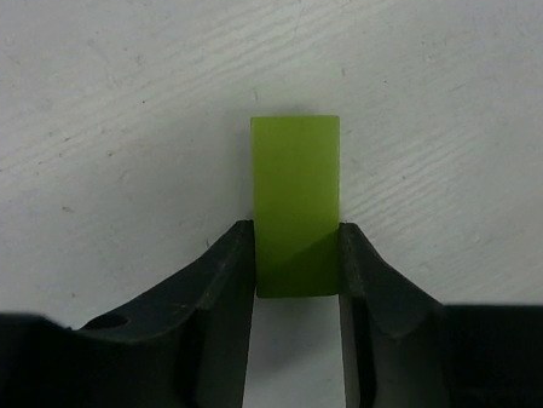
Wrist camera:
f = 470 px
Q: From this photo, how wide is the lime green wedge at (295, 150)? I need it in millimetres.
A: about 24 millimetres
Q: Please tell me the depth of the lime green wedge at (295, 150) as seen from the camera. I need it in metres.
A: about 0.136 metres
